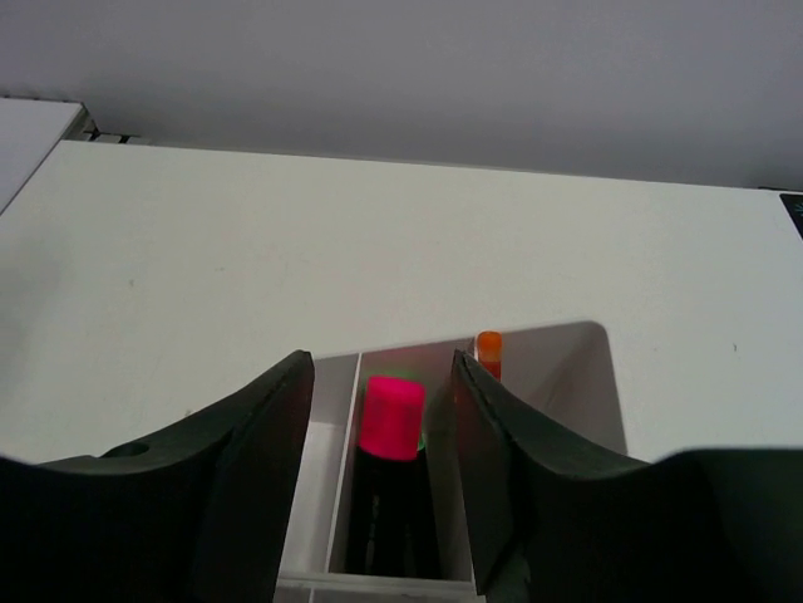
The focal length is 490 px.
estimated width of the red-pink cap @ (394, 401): 25 millimetres.
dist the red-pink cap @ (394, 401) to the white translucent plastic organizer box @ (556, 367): 73 millimetres.
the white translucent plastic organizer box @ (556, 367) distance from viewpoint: 217 millimetres.
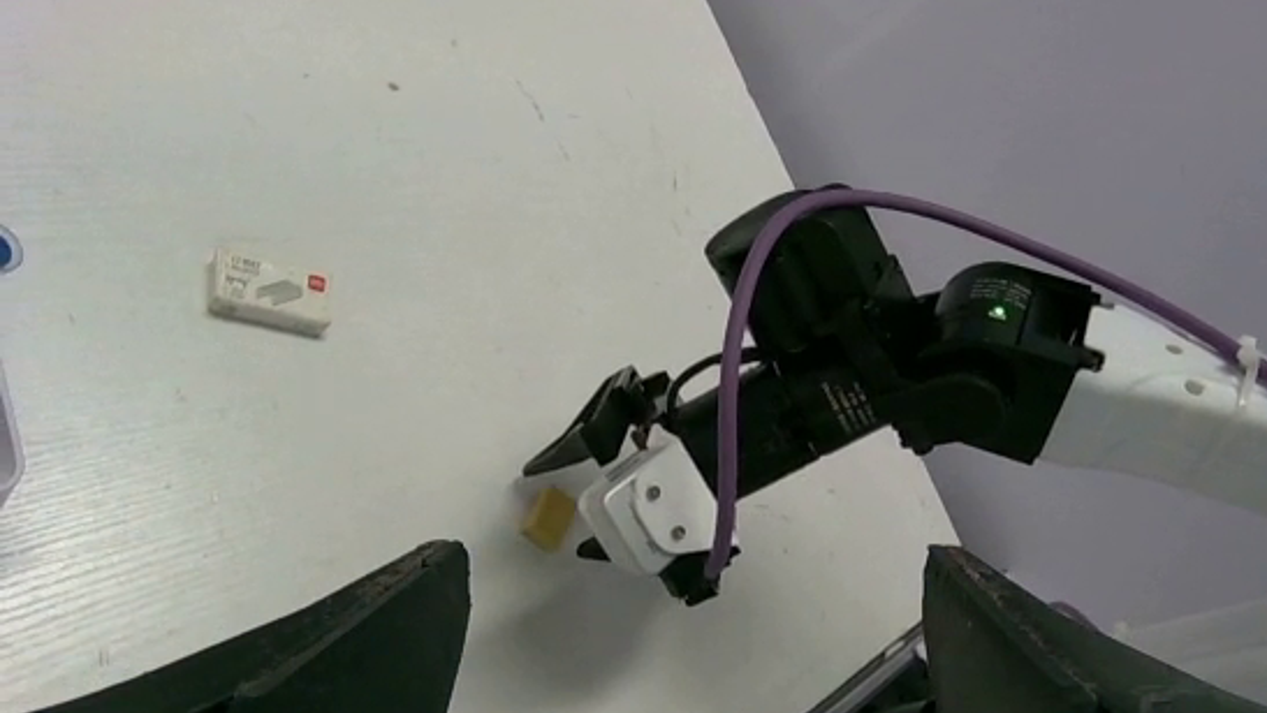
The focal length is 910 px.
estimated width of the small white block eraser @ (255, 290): 30 millimetres.
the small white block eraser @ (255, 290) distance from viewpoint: 446 millimetres.
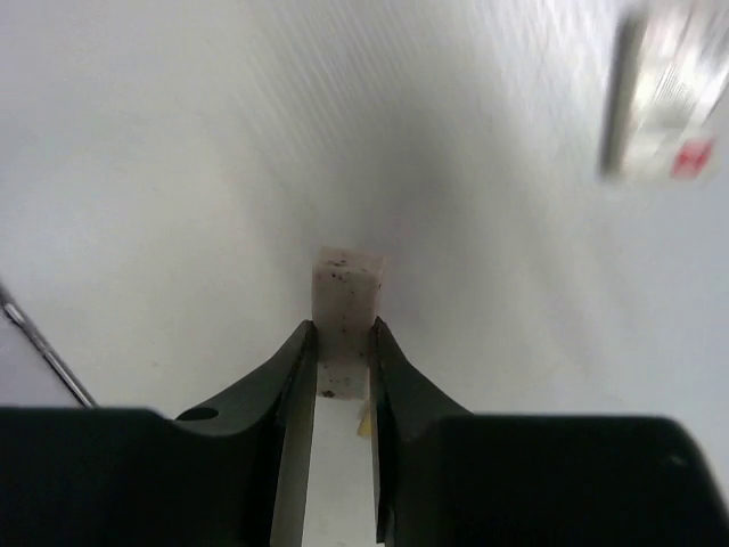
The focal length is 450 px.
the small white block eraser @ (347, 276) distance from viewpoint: 125 millimetres.
